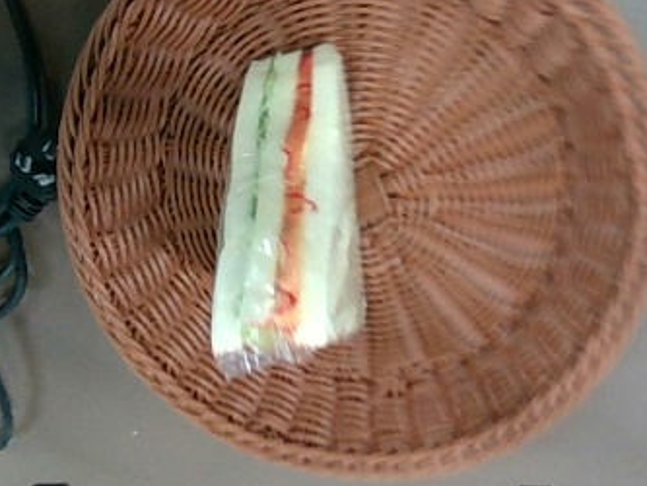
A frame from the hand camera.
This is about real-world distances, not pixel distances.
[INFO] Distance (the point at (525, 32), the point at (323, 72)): 0.10 meters
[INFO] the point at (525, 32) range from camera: 0.35 meters
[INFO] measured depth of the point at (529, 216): 0.38 meters
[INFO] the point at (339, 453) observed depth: 0.40 meters
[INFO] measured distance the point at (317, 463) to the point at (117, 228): 0.16 meters
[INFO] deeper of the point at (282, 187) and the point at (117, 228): The point at (117, 228)
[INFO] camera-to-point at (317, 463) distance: 0.40 meters
